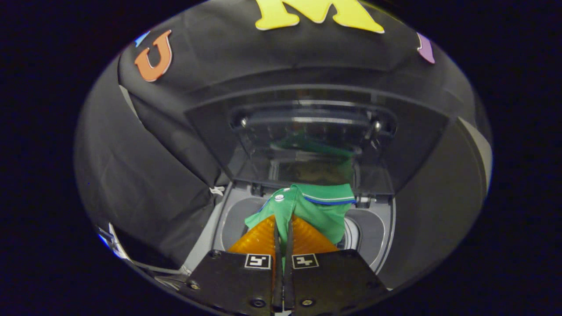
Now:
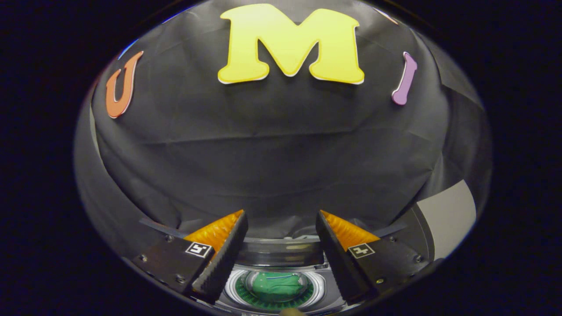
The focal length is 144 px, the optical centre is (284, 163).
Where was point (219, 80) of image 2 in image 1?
[257, 27]
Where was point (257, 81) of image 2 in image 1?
[290, 27]
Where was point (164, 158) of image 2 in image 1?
[207, 100]
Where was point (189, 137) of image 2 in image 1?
[233, 75]
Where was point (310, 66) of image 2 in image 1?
[333, 16]
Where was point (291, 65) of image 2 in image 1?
[317, 15]
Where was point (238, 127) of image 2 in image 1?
[279, 61]
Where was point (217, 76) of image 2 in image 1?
[255, 25]
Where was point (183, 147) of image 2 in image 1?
[227, 86]
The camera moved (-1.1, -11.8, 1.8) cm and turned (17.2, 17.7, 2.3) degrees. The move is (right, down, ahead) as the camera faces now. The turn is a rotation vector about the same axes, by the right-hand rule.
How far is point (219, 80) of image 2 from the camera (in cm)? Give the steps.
Same point in image 1: (257, 27)
Lens distortion: too large to triangulate
Estimated depth: about 25.0 cm
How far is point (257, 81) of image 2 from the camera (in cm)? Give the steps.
Same point in image 1: (290, 27)
Lens distortion: too large to triangulate
Estimated depth: about 27.4 cm
